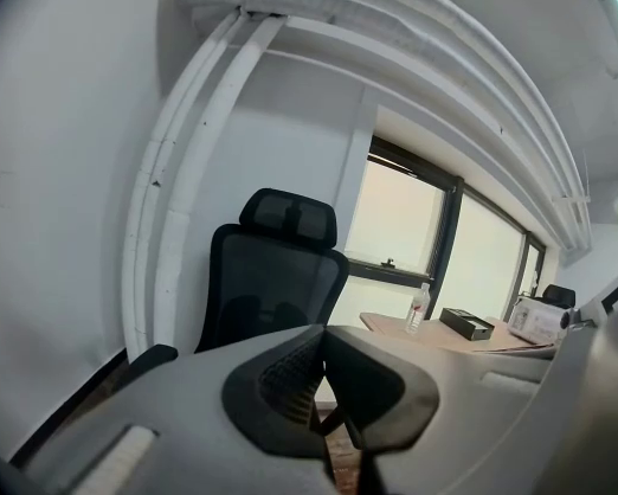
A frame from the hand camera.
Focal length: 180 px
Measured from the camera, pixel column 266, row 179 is 29.6 inches away.
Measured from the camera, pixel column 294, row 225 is 26.8 inches away.
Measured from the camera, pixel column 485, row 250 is 53.4 inches away.
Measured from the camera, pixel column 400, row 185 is 45.5 inches away.
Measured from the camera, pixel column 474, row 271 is 53.2 inches away.
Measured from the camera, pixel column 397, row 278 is 46.7 inches away.
